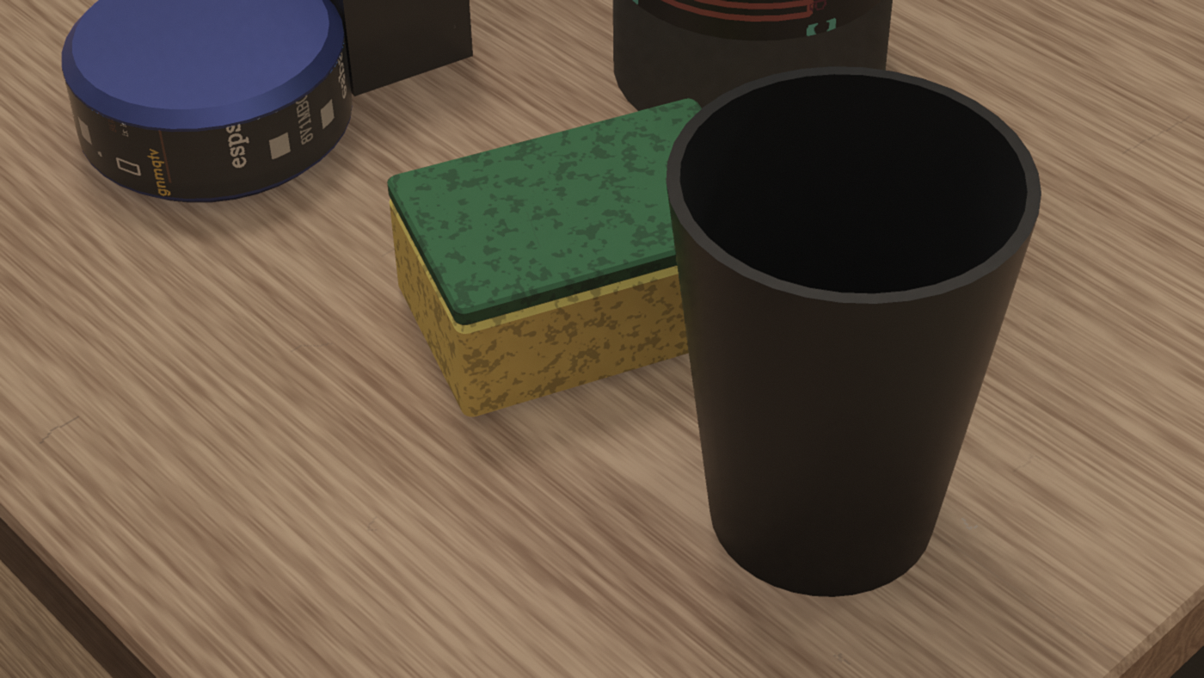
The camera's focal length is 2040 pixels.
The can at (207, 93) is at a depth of 59.4 centimetres.
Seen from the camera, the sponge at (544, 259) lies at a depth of 53.1 centimetres.
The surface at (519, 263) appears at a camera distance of 53.0 centimetres.
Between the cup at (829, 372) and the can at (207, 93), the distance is 24.1 centimetres.
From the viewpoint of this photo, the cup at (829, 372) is 43.4 centimetres away.
